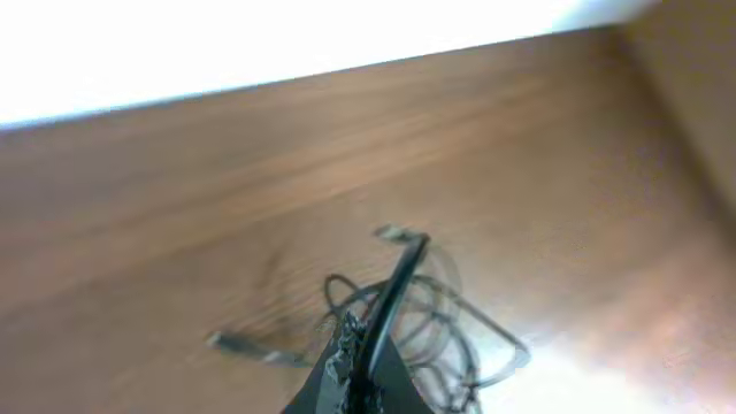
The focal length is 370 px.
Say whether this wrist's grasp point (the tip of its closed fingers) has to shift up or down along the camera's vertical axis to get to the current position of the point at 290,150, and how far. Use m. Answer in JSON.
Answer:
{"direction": "up", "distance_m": 0.097}

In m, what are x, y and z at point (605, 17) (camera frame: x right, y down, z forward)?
(0.452, -0.363, 0.705)

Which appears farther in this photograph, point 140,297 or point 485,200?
point 485,200

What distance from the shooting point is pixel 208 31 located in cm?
32.3

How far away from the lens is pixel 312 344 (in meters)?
0.357

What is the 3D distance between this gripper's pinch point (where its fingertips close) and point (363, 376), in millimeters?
30

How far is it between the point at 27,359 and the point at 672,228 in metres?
0.854

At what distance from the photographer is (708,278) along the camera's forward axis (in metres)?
0.626

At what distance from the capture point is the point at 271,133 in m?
0.408

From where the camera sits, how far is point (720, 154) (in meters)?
0.712

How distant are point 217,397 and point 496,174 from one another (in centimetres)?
41.8

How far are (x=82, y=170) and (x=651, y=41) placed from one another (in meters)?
0.966

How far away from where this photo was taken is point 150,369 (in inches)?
11.97

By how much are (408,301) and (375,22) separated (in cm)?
31.1

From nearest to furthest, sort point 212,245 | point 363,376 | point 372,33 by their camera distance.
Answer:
point 363,376, point 212,245, point 372,33

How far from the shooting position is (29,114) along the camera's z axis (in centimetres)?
32.4

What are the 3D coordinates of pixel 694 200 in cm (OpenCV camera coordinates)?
(59.8, -1.3, 67.9)

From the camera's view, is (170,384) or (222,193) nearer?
(170,384)

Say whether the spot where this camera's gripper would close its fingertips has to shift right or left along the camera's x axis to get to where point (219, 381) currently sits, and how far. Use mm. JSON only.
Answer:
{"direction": "left", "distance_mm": 128}

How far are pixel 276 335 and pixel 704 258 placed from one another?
28.58 inches

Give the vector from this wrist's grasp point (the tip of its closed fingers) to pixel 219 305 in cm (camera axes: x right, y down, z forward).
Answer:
(-13.5, 5.5, 24.2)

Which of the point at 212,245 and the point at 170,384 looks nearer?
the point at 170,384

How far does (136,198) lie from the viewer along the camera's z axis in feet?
1.112

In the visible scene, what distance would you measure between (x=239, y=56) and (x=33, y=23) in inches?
6.25

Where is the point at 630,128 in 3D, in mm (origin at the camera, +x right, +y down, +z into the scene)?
(478, -145, 674)

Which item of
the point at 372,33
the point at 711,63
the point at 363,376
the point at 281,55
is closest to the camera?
the point at 363,376

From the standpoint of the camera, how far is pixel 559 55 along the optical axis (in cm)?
66.0
